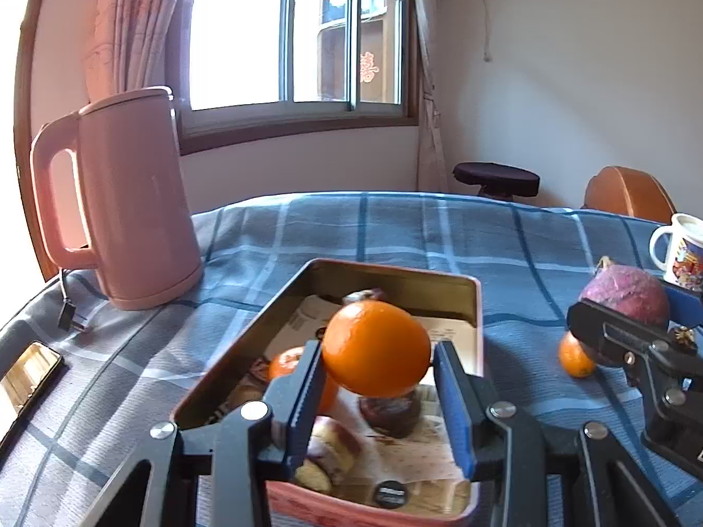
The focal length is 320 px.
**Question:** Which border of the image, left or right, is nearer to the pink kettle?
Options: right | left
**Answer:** left

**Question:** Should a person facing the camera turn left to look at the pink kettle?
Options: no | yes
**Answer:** no

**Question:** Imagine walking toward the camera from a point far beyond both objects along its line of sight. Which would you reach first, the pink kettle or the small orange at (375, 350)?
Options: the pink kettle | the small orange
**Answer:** the pink kettle

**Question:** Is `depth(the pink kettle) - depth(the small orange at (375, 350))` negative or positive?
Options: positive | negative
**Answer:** positive

